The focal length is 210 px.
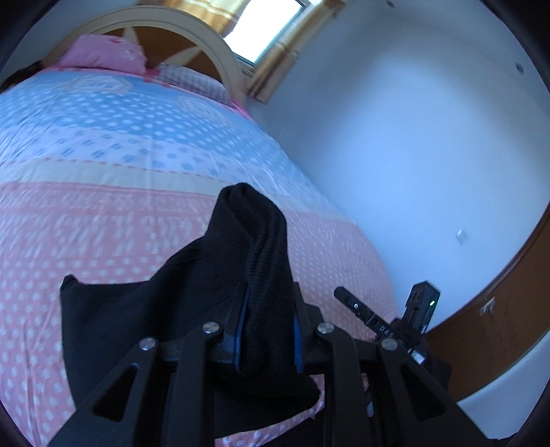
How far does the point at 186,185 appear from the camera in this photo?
40.8cm

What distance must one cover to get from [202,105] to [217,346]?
1155 mm

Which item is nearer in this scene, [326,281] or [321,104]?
[326,281]

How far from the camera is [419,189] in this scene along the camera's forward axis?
1196 mm

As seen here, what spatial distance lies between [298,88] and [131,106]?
1.795 metres

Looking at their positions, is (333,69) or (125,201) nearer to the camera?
(125,201)

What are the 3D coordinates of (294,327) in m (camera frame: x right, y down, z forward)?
(0.012, 0.042, 0.088)

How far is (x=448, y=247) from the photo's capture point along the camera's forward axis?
1.037 meters

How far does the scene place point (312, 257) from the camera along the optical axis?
1.594 feet

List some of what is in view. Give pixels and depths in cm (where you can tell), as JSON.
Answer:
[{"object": "black pants", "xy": [254, 275]}, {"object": "bed", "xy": [103, 213], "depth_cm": 24.4}]

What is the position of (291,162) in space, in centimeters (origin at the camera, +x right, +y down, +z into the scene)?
(12.6, -38.5, 107.2)

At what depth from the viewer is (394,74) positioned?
3.942 ft

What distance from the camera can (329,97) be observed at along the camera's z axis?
1682mm

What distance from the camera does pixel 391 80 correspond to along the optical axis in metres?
1.237

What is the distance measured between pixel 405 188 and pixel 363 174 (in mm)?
363

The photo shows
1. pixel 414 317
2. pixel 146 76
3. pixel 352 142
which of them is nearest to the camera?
pixel 414 317

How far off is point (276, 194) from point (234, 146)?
262 mm

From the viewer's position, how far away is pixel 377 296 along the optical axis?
1.814 ft
